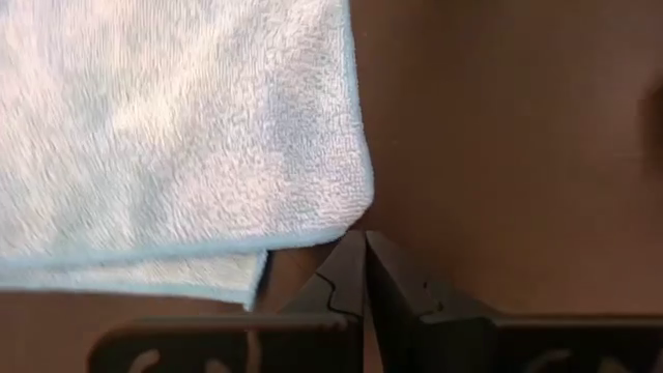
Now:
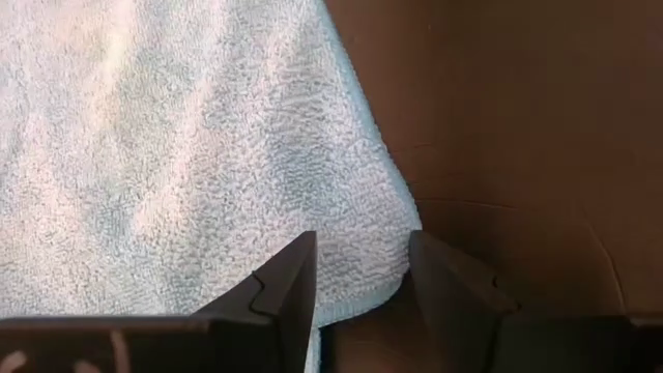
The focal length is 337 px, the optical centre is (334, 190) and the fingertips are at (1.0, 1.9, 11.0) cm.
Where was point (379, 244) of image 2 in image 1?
[337, 197]
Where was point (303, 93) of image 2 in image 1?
[309, 62]
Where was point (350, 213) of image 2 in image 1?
[321, 168]
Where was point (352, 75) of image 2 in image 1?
[353, 62]
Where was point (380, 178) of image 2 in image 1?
[352, 148]
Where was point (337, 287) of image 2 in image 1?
[294, 221]
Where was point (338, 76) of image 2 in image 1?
[341, 58]
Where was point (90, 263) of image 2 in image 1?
[58, 144]
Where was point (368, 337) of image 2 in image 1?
[296, 262]
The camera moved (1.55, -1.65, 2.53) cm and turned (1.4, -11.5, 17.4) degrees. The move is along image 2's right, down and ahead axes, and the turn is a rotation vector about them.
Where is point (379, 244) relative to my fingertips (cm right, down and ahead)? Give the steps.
Same point in image 1: (337, 197)
Lens distortion: small
With the camera's turn undone = (337, 197) rotated by (-1.4, 11.5, -17.4) degrees = (408, 194)
Parallax in y = 194 − 244 = -50 px
Pixels from centre = 194 − 190 = 4 px
Depth = (focal length × move down − pixels from centre × move ahead) / parallax = (337 × (-1.65) − 4 × 2.53) / (-50) = (-556.05 − 10.12) / (-50) = -566.17 / (-50) = 11.3 cm
Right of the camera = (x − centre x) × depth / focal length = (379 − 334) × 11.3 / 337 = 1.5 cm
Down from the camera = (y − centre y) × depth / focal length = (244 − 190) × 11.3 / 337 = 1.8 cm
Offset = (right, down, depth) − fingertips = (1.5, 1.8, 11.3) − (1.0, 1.9, 11.0) = (0.5, -0.1, 0.3) cm
Is that point where the fingertips would close? yes
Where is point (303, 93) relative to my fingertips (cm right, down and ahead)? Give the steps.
Same point in image 1: (309, 62)
Lens distortion: small
With the camera's turn undone = (309, 62) rotated by (-1.4, 11.5, -17.4) degrees = (340, 75)
Parallax in x = 340 − 303 = 37 px
Pixels from centre = 340 − 334 = 6 px
Depth = (focal length × move right − pixels from centre × move ahead) / parallax = (337 × 1.55 − 6 × 2.53) / 37 = (522.35 − 15.18) / 37 = 507.17 / 37 = 13.7 cm
Right of the camera = (x − centre x) × depth / focal length = (303 − 334) × 13.7 / 337 = -1.3 cm
Down from the camera = (y − centre y) × depth / focal length = (93 − 190) × 13.7 / 337 = -3.9 cm
Offset = (right, down, depth) − fingertips = (-1.3, -3.9, 13.7) − (1.0, 1.9, 11.0) = (-2.3, -5.8, 2.7) cm
Is that point where the fingertips would close? no
